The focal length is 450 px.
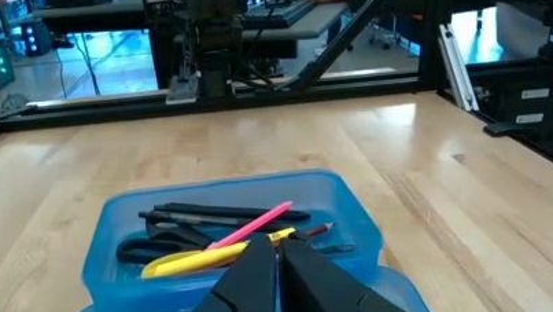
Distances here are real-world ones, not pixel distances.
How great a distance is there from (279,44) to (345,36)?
0.313m

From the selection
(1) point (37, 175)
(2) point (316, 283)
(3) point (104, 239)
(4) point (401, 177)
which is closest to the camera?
(2) point (316, 283)

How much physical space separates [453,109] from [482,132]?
0.097m

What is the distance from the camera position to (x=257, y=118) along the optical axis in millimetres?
697

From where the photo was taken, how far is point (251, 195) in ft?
1.349

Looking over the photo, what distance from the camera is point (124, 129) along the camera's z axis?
2.276ft

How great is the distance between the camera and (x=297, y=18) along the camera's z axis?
1.069 meters

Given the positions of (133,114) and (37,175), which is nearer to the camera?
(37,175)

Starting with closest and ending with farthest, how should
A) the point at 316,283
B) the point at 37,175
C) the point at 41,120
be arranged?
1. the point at 316,283
2. the point at 37,175
3. the point at 41,120

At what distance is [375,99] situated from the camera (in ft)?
2.471

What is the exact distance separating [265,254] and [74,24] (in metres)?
1.240

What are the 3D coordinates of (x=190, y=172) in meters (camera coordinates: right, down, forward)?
(-0.106, 0.020, 0.535)

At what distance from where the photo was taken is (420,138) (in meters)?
0.591

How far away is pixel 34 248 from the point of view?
39.8cm

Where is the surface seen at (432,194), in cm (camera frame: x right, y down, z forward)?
(15.4, 3.9, 46.0)

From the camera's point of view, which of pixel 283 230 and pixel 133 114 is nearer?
pixel 283 230

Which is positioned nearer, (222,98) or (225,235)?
(225,235)

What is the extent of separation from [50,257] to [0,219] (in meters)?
0.119

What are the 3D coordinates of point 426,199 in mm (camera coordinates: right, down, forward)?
(145, 44, 452)

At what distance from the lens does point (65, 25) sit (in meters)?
1.153

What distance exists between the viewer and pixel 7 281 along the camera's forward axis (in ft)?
1.169

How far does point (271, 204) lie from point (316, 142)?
0.672ft

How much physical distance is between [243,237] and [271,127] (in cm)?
31.0
